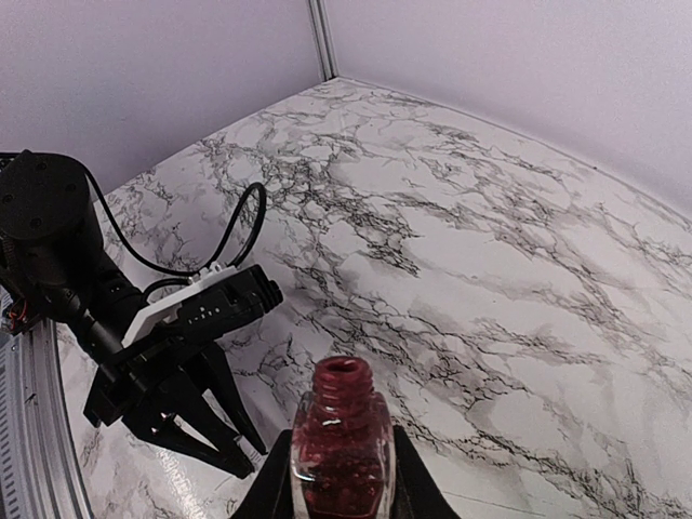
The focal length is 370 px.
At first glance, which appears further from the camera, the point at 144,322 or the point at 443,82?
the point at 443,82

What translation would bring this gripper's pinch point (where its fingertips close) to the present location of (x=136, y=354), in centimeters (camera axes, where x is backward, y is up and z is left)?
(-8.8, -0.2, 11.2)

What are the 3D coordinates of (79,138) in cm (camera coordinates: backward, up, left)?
(-57.9, 22.7, 49.9)

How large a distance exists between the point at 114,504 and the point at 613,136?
721 mm

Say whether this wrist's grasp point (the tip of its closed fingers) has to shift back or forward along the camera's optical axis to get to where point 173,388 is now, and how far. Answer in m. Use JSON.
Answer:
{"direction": "forward", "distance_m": 0.096}

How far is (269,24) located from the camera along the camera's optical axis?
2.344 feet

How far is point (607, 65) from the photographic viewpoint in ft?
1.185

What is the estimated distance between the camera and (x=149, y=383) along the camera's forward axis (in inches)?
6.98

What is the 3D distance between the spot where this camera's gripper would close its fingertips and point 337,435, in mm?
29

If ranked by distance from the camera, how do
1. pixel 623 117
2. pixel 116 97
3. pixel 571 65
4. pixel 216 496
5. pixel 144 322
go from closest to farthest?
pixel 144 322, pixel 216 496, pixel 623 117, pixel 571 65, pixel 116 97

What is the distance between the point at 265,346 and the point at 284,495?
0.897ft

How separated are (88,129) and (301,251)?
0.530m

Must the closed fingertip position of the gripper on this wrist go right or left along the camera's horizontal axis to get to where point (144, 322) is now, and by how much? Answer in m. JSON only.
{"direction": "left", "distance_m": 0.100}

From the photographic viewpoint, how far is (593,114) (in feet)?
1.379

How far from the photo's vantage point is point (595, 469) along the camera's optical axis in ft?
0.645

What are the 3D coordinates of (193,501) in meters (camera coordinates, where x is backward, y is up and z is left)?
(-0.234, -0.191, 0.113)

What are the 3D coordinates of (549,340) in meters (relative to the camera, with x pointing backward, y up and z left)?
(-0.281, -0.072, -0.183)

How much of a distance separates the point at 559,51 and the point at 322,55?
0.583 meters

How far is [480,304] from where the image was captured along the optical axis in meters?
0.322

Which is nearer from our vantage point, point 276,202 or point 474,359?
point 474,359

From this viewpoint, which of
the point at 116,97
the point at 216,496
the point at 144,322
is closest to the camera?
the point at 144,322

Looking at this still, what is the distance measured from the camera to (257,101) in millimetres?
796

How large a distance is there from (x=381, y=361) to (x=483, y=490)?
13.4 centimetres

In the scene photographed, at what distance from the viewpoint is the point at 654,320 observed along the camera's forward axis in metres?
0.263

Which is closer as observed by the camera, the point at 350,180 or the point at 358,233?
the point at 358,233

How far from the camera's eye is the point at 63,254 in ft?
0.520

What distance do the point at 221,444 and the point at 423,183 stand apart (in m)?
0.381
